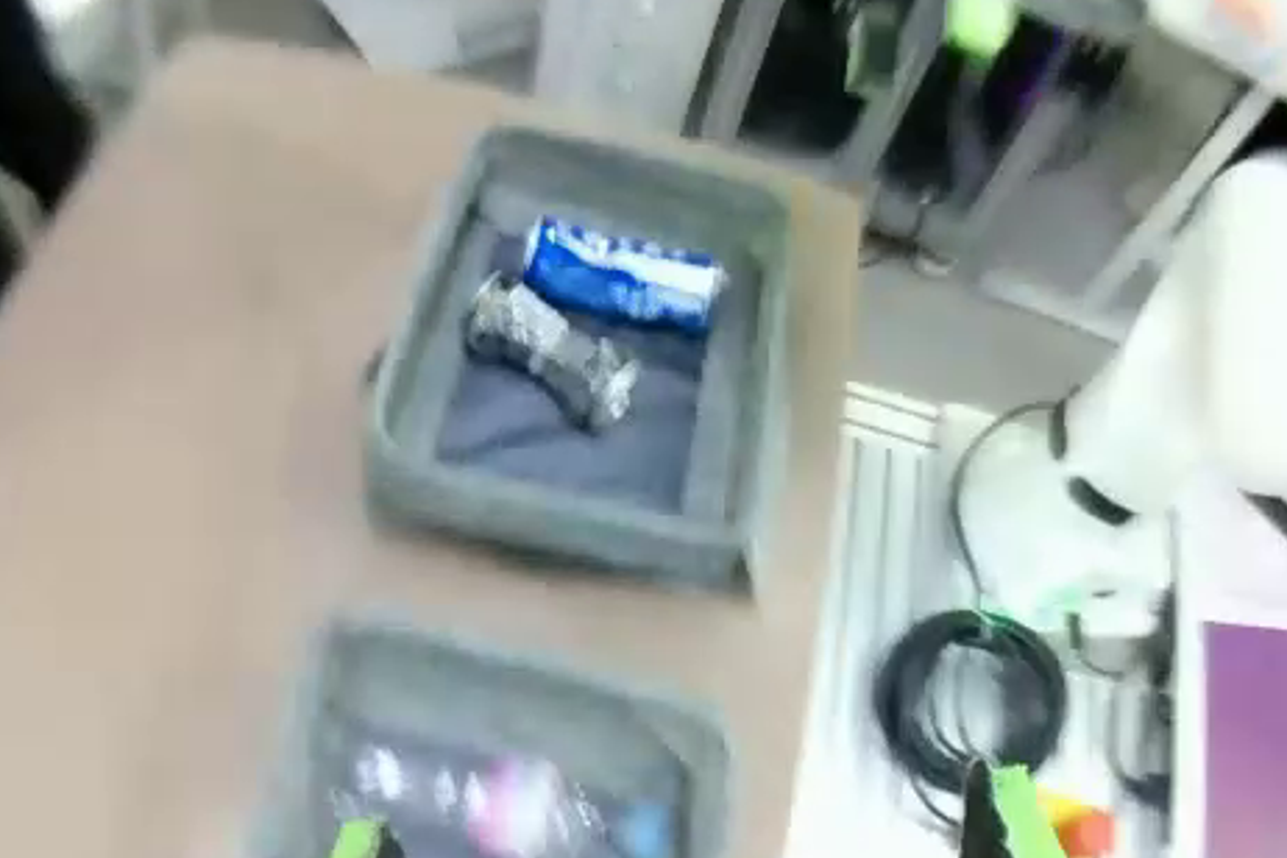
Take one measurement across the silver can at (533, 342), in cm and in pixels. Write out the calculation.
Physical size ≈ 12.0 cm
Edges: (475, 302), (629, 408)
Size in pixels = √((629 − 475)² + (408 − 302)²) = 187 px
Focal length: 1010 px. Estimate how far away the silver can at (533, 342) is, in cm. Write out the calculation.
Distance = focal length × physical size / size in pixels = 1010 × 12.0 / 187 = 64.8 cm
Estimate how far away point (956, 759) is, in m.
0.738
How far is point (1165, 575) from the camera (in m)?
0.786
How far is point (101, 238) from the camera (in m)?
0.638
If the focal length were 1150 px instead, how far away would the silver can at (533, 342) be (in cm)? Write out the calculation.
Distance = focal length × physical size / size in pixels = 1150 × 12.0 / 187 = 73.8 cm
